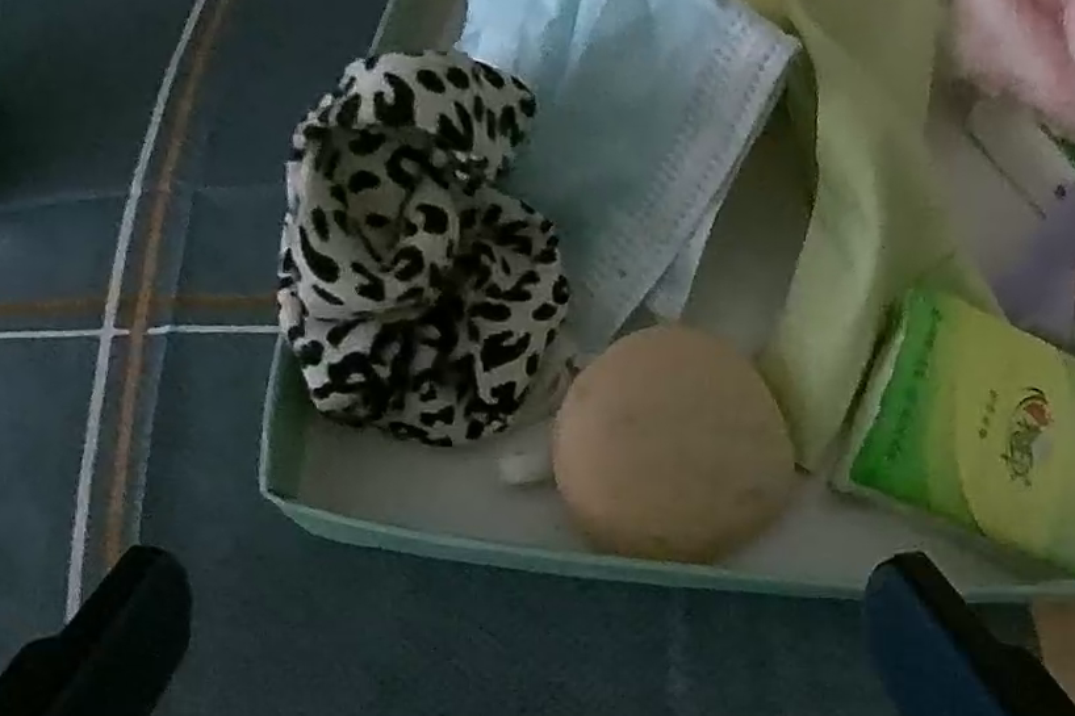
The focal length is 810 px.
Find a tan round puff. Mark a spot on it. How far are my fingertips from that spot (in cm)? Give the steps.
Where the fingertips would meet: pixel (523, 541), depth ≈ 12.9 cm
Tan round puff: pixel (670, 463), depth ≈ 15.4 cm
Forward = object depth - fingertip depth = 15.4 - 12.9 = 2.5 cm
Right of the fingertips ≈ 2.9 cm
Down from the fingertips ≈ -0.8 cm
Total distance = √(forward² + right² + down²) = √(2.5² + 2.9² + (-0.8)²) = 3.9 cm
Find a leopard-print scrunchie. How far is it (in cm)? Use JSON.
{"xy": [421, 266], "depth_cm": 13.9}
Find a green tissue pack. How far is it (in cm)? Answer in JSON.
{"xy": [986, 436], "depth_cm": 14.5}
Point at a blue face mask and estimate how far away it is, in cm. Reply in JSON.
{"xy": [624, 88], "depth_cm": 16.0}
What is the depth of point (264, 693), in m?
0.151
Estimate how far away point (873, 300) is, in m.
0.155
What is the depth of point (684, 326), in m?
0.169
